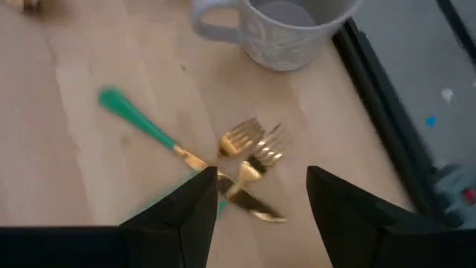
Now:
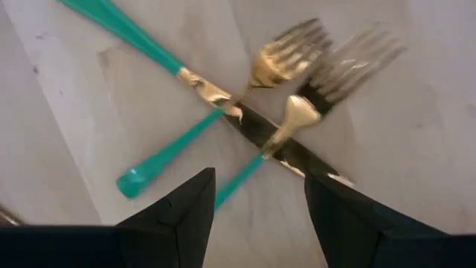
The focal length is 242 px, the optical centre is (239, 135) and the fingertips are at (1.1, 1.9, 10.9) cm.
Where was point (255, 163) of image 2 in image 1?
[220, 206]
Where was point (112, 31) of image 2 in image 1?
[133, 124]
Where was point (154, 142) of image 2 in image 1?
[150, 193]
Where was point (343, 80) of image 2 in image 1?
[273, 154]
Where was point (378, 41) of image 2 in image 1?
[288, 134]
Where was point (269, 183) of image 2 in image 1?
[230, 221]
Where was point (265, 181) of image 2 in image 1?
[227, 218]
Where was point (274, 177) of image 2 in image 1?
[234, 216]
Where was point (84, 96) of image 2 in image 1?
[106, 163]
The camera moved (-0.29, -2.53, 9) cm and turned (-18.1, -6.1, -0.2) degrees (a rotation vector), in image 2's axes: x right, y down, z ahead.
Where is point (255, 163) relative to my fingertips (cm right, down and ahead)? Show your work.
Same point in image 1: (220, 206)
Lens distortion: small
With the camera's turn undone = (220, 206) rotated by (18.1, 6.1, 0.2) degrees = (246, 127)
Disparity in y = 127 - 163 = -36 px
Pixels from centre = 127 - 135 = -8 px
Depth = (focal length * move down - pixels from centre * move ahead) / disparity = (242 * (-2.53) - (-8) * 9) / (-36) = (-612.26 - (-72)) / (-36) = -540.26 / (-36) = 15.0 cm
Right of the camera = (x - centre x) * depth / focal length = (255 - 239) * 15.0 / 242 = 1.0 cm
Down from the camera = (y - centre y) * depth / focal length = (163 - 135) * 15.0 / 242 = 1.7 cm
Offset = (right, down, depth) - fingertips = (1.0, 1.7, 15.0) - (1.1, 1.9, 10.9) = (-0.1, -0.2, 4.1) cm
Between the fingers? no
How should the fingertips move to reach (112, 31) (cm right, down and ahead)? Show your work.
Same point in image 1: (133, 124)
Lens distortion: small
With the camera's turn undone = (133, 124) rotated by (18.1, 6.1, 0.2) degrees = (157, 45)
Disparity in x = 157 - 112 = 45 px
Pixels from centre = 157 - 239 = -82 px
Depth = (focal length * move right - pixels from centre * move ahead) / disparity = (242 * (-0.29) - (-82) * 9) / 45 = (-70.18 - (-738)) / 45 = 667.82 / 45 = 14.8 cm
Right of the camera = (x - centre x) * depth / focal length = (112 - 239) * 14.8 / 242 = -7.8 cm
Down from the camera = (y - centre y) * depth / focal length = (31 - 135) * 14.8 / 242 = -6.4 cm
Offset = (right, down, depth) - fingertips = (-7.8, -6.4, 14.8) - (1.1, 1.9, 10.9) = (-8.9, -8.3, 3.9) cm
Between the fingers? no
